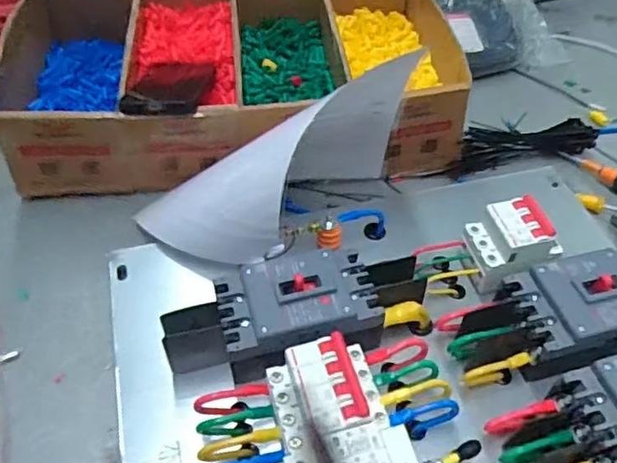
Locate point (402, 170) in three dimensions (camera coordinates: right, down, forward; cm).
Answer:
(11.3, -7.4, 70.2)

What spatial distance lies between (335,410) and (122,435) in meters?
0.178

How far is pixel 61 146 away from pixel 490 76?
61.7cm

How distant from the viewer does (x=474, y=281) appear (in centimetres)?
56.8

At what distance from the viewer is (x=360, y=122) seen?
24.87 inches

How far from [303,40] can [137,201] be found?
34.9 cm

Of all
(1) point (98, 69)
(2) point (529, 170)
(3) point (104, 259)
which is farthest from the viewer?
(1) point (98, 69)

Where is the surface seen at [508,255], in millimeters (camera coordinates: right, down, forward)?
(179, 21, 525)

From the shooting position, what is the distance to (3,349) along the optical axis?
1.746 ft

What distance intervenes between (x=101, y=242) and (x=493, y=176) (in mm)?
456

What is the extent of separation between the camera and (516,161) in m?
0.728

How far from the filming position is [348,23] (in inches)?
32.79

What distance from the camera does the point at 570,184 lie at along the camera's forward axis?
69.1cm

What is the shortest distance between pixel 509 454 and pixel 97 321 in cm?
37.2

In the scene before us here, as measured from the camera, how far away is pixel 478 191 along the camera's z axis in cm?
68.1

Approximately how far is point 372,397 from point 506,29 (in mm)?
674

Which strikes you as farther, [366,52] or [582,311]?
[366,52]

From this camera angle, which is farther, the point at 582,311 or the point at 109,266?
the point at 109,266

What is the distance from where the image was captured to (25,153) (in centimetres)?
62.7

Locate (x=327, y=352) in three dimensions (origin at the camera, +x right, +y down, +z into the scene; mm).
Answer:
(14, 91, 441)

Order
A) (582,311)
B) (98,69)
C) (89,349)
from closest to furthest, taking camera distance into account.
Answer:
1. (582,311)
2. (89,349)
3. (98,69)

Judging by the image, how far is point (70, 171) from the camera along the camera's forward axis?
2.127ft

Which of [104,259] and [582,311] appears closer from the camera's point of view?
[582,311]
